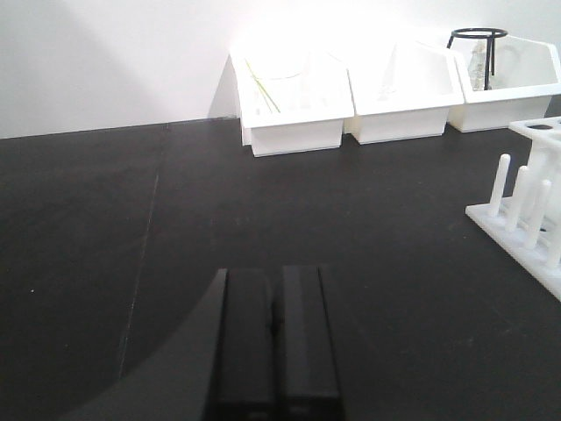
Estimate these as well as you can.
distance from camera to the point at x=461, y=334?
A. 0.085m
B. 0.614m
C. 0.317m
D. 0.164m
C. 0.317m
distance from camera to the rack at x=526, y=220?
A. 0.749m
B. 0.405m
B. 0.405m
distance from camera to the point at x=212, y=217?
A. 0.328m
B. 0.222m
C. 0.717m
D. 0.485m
D. 0.485m
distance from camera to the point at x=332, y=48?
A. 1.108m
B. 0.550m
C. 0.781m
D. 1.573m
C. 0.781m
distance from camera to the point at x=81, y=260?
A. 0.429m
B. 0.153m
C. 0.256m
A. 0.429m
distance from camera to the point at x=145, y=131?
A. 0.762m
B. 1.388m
A. 0.762m
